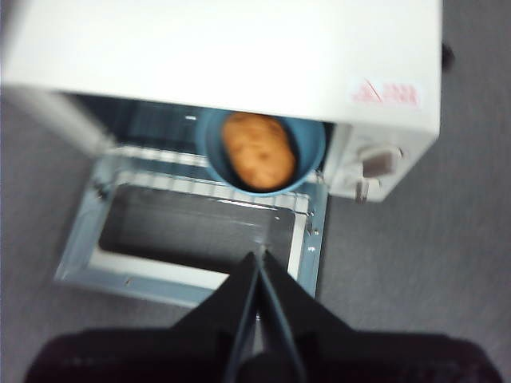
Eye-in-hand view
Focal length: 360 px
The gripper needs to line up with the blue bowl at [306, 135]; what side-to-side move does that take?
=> 45 millimetres to the right
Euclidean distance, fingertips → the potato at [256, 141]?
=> roughly 218 millimetres
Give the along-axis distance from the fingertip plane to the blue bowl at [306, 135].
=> roughly 237 millimetres
